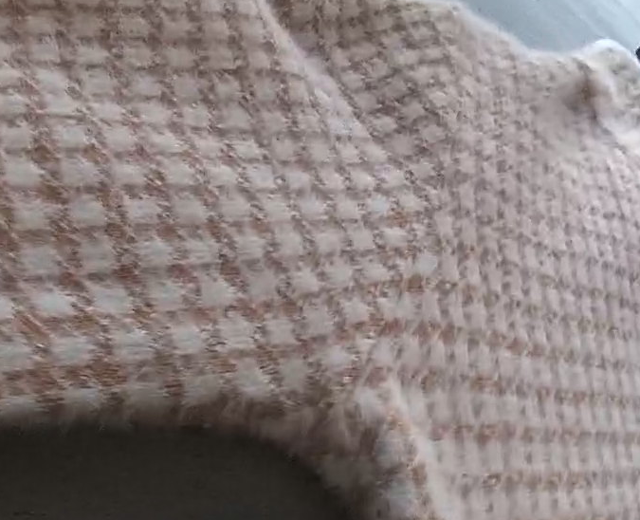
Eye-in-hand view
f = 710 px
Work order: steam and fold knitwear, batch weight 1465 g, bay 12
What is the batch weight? 1465 g
What is the direct line distance between the surface at (130,48) and the fuzzy cream-and-tan houndstooth knit cardigan at (191,226)? 5.9 centimetres
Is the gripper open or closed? Can't tell from this view
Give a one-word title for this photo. Houndstooth
Is it the case that the surface at (472,20) is closer to the camera than the fuzzy cream-and-tan houndstooth knit cardigan at (191,226)? no
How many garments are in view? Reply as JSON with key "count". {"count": 1}
